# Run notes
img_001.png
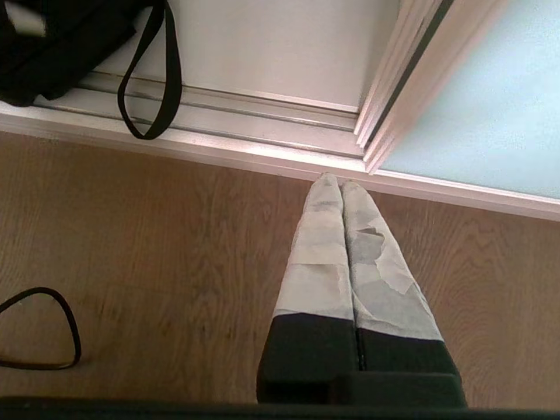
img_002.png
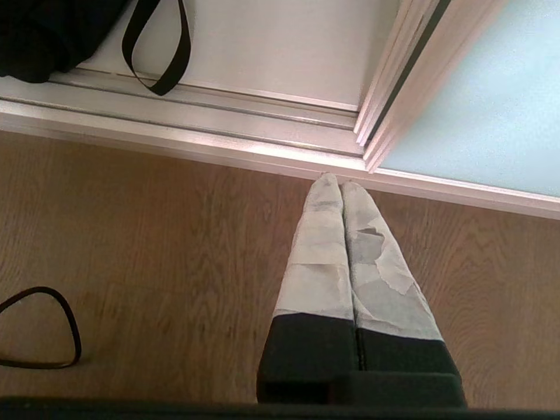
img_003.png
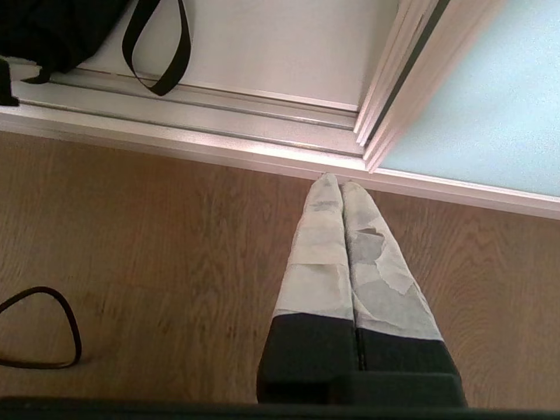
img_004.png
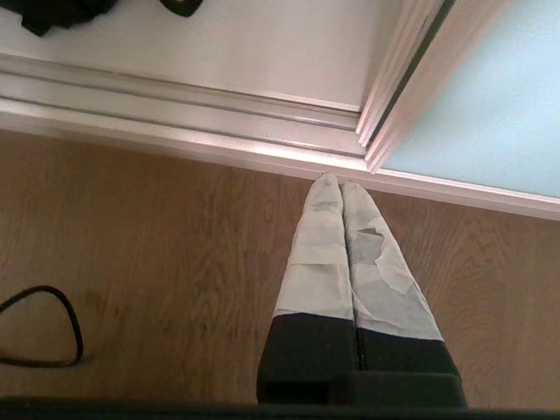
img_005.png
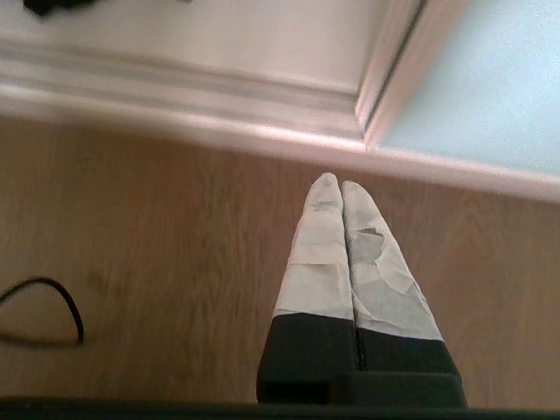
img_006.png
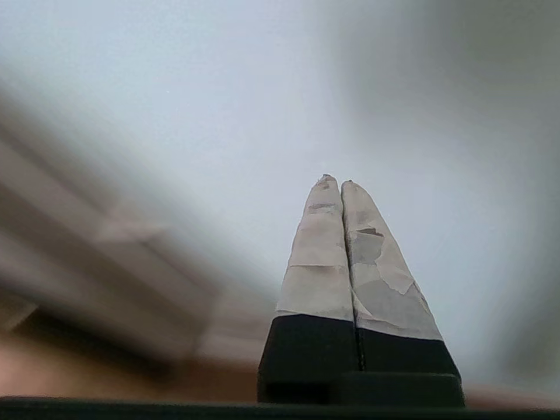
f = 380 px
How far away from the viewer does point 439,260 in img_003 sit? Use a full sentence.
The camera sees point 439,260 in img_003 at a depth of 64.2 centimetres.
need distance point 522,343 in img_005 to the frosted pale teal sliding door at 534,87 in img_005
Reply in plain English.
Straight-line distance, point 522,343 in img_005 to the frosted pale teal sliding door at 534,87 in img_005: 48.0 centimetres.
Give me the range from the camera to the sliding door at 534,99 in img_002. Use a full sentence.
The estimated depth of the sliding door at 534,99 in img_002 from the camera is 29.4 centimetres.
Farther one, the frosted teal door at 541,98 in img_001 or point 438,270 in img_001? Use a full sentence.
Of the frosted teal door at 541,98 in img_001 and point 438,270 in img_001, the more distant from the viewpoint is point 438,270 in img_001.
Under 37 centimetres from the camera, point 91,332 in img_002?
No
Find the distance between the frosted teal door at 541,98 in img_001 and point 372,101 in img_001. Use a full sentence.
The distance of the frosted teal door at 541,98 in img_001 from point 372,101 in img_001 is about 19.1 centimetres.
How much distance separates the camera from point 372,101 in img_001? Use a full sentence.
Point 372,101 in img_001 has a depth from the camera of 44.4 centimetres.
